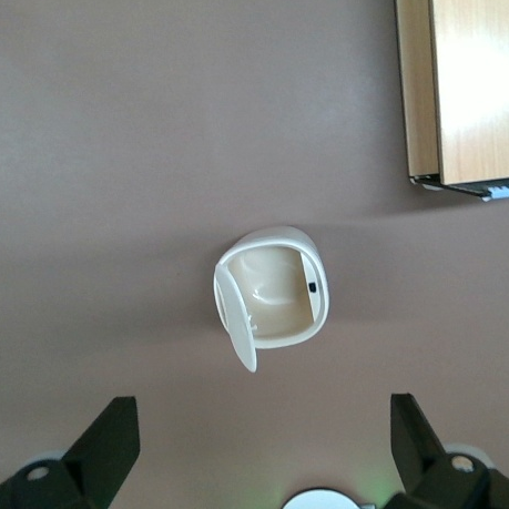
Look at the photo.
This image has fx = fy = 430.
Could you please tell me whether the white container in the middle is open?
Yes, the white container is open.

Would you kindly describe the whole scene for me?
A white container with a rounded, squarish shape and its lid swung open sits on a plain grayish-brown surface. Part of a light wood-toned piece with dark edging is at the top right, and a white rounded object is partly visible at the bottom edge. Two black gripper fingers reach in from the lower corners.

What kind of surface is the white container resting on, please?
It is resting on a plain, smooth, grayish-brown surface.

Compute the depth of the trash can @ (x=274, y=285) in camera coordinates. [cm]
54.9cm.

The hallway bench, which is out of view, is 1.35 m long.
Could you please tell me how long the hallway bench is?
1.35 m

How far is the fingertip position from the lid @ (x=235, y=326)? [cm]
35.8cm.

